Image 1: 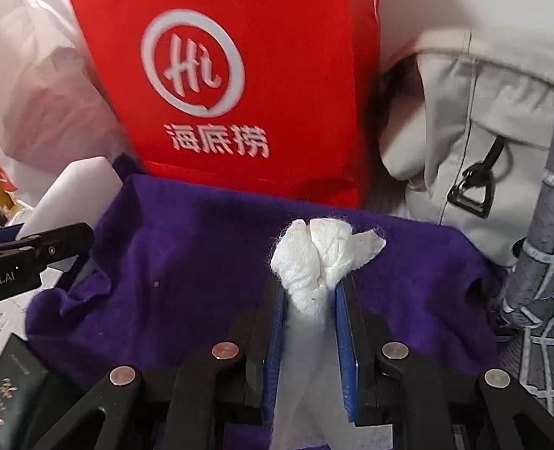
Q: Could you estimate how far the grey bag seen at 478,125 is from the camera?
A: The distance between the lens and the grey bag seen at 478,125 is 18.4 cm.
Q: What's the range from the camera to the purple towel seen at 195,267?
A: From the viewpoint of this photo, the purple towel seen at 195,267 is 29.1 cm away.
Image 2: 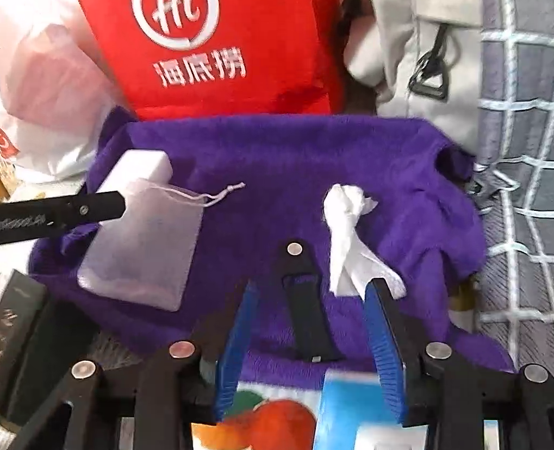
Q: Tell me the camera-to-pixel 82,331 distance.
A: The z-distance from the camera to pixel 82,331 is 22.5 cm.
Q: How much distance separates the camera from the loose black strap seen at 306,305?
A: The camera sees the loose black strap seen at 306,305 at a depth of 21.3 cm.
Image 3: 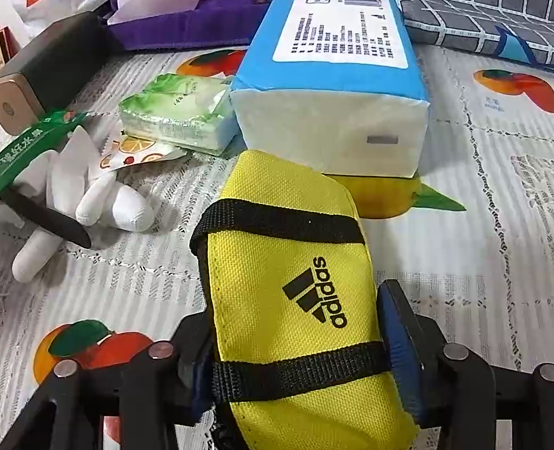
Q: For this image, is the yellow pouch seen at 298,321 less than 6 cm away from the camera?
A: No.
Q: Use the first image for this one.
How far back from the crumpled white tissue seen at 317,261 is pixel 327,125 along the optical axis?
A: The extra depth of pixel 327,125 over the crumpled white tissue seen at 317,261 is 10.2 cm.
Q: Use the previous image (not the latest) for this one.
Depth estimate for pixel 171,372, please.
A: The distance between the lens and pixel 171,372 is 7.0 cm.
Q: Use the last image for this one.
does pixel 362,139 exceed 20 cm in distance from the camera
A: No.
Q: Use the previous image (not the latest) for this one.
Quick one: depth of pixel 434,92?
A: In camera coordinates, pixel 434,92 has a depth of 22.5 cm.
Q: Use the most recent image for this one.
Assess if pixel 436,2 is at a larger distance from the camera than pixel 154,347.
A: Yes.
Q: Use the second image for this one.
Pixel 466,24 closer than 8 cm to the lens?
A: No.
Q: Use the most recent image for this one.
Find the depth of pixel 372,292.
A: In camera coordinates, pixel 372,292 has a depth of 10.9 cm.
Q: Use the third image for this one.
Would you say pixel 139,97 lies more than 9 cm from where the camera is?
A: Yes.
